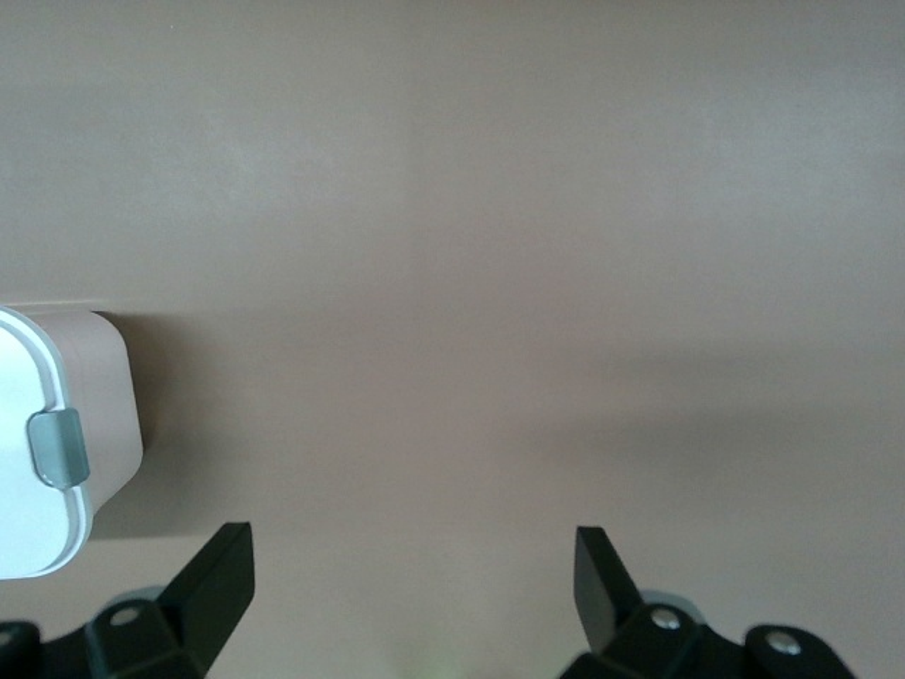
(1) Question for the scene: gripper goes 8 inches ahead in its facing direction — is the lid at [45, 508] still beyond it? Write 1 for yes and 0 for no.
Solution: 1
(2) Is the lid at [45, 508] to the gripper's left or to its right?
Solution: left
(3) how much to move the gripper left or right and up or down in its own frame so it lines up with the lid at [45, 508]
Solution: left by 13.0 inches / down by 4.4 inches
